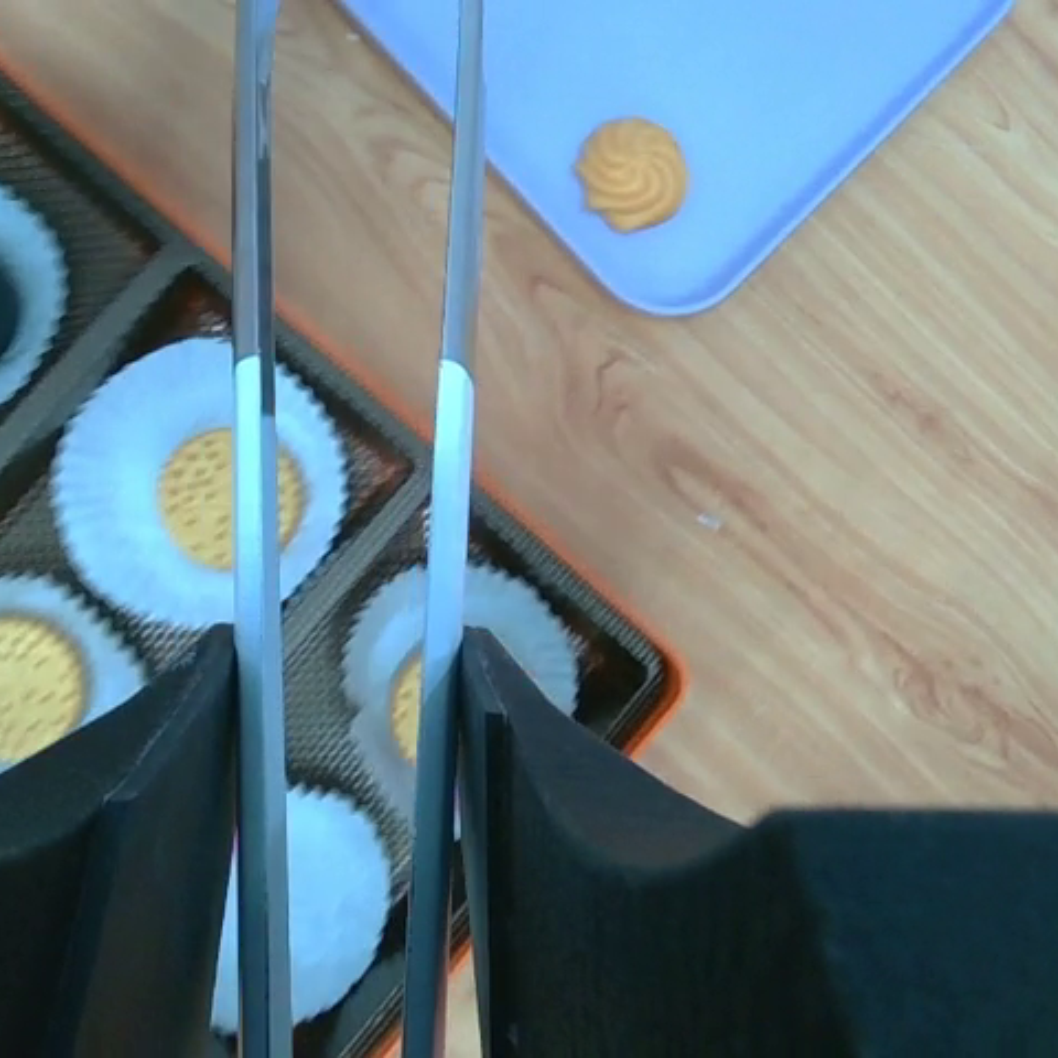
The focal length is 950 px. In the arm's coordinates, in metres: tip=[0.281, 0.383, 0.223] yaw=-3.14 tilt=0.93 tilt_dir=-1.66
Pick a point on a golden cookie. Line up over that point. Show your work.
Golden cookie: at (629, 166)
Going straight down, the gripper lands at: (313, 611)
Gap right in the picture ≈ 0.113 m
Gap up in the picture ≈ 0.161 m
Picture right, in the arm's axes = (cos(yaw), sin(yaw)) = (cos(-3.14), sin(-3.14)) = (-1.000, -0.002)
Picture up, in the arm's axes = (-sin(yaw), cos(yaw)) = (0.002, -1.000)
Move = gap right * picture right + gap up * picture up = 0.113 * (-1.000, -0.002) + 0.161 * (0.002, -1.000) = (-0.113, -0.161) m
New position = tip + move = (0.281, 0.383) + (-0.113, -0.161) = (0.168, 0.222) m
Length of the move = sqrt((-0.113)^2 + (-0.161)^2) = 0.197 m
Lined up already (within 0.02 m)? 0.197 >= 0.02, so no
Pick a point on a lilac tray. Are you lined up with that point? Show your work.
Lilac tray: at (785, 82)
Going straight down, the gripper lands at: (313, 611)
Gap right in the picture ≈ 0.179 m
Gap up in the picture ≈ 0.201 m
Picture right, in the arm's axes = (cos(yaw), sin(yaw)) = (cos(-3.14), sin(-3.14)) = (-1.000, -0.002)
Picture up, in the arm's axes = (-sin(yaw), cos(yaw)) = (0.002, -1.000)
Move = gap right * picture right + gap up * picture up = 0.179 * (-1.000, -0.002) + 0.201 * (0.002, -1.000) = (-0.179, -0.201) m
New position = tip + move = (0.281, 0.383) + (-0.179, -0.201) = (0.102, 0.182) m
Length of the move = sqrt((-0.179)^2 + (-0.201)^2) = 0.269 m
Lined up (within 0.02 m)? 0.269 >= 0.02, so no
